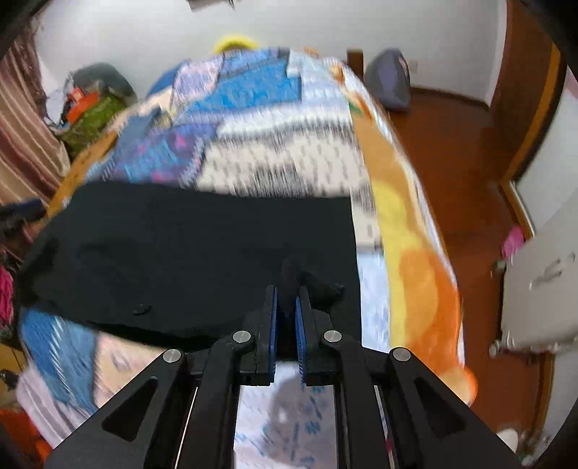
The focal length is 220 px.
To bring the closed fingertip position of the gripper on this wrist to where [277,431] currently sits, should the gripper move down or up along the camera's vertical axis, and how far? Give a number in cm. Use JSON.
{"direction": "down", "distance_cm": 12.7}

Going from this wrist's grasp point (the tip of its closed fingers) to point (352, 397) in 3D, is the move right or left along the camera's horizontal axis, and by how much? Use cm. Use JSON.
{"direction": "right", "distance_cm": 1.8}

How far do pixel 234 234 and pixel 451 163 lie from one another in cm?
129.2

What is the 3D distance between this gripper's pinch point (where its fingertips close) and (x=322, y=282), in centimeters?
7.2

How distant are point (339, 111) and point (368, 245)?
0.245 m

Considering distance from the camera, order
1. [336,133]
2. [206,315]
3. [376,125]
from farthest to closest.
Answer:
[376,125]
[336,133]
[206,315]

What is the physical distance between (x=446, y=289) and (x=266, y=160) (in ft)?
0.932

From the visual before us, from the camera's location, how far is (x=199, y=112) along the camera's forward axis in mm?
402

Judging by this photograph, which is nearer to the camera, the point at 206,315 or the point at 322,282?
the point at 206,315

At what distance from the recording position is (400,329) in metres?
0.178

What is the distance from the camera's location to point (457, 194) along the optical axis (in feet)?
2.781

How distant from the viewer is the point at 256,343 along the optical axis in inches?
2.87

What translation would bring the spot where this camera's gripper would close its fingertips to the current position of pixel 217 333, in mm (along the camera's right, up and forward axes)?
(-54, -38, 32)

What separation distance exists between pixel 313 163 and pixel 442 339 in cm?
26.6

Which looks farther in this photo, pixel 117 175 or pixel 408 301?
pixel 117 175

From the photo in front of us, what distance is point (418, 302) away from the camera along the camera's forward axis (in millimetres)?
188

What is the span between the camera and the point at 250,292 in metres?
0.185

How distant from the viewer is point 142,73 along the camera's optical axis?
1072mm

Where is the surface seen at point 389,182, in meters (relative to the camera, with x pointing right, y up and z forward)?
(0.144, 0.077, 0.270)

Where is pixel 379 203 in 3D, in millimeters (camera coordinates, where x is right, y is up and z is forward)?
(118, 45, 253)

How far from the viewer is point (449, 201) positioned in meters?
0.838

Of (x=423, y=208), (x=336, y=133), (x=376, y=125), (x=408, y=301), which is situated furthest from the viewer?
(x=376, y=125)

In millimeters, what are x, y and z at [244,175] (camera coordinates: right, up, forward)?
(-52, 86, 288)

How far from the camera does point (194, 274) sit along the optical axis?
18.8 cm

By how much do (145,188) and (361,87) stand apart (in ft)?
1.845

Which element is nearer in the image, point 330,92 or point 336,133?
point 336,133

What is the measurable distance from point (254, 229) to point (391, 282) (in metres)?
0.149
